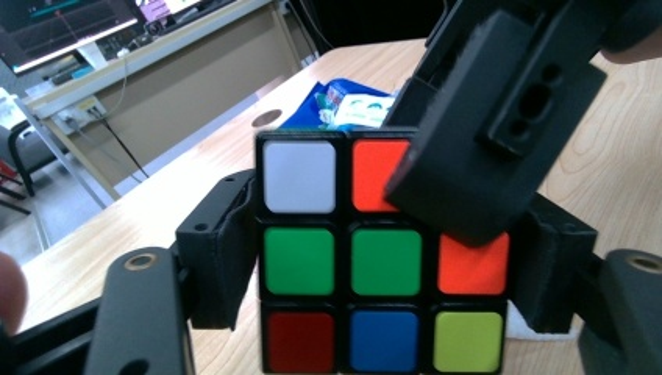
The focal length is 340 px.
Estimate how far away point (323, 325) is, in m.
0.078
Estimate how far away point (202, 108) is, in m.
1.602
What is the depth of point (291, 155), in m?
0.072
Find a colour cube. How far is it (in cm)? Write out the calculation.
Pixel: (383, 296)
Edges: (259, 251), (508, 251)
Size in the image = 508 − 259 = 249 px
Real size ≈ 5.4 cm
Depth = focal length × real size ÷ size in the image = 340 × 5.4 ÷ 249 = 7.4 cm
